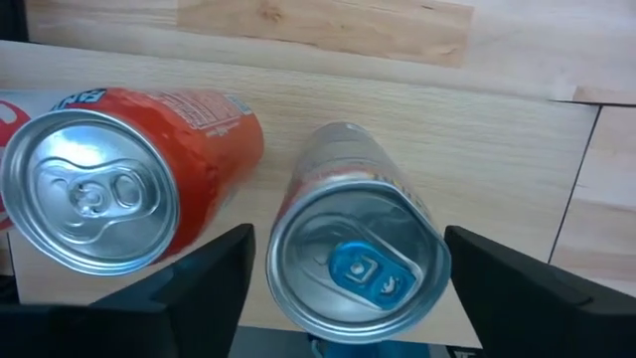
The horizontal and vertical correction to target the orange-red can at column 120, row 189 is 71 mm left and 20 mm up.
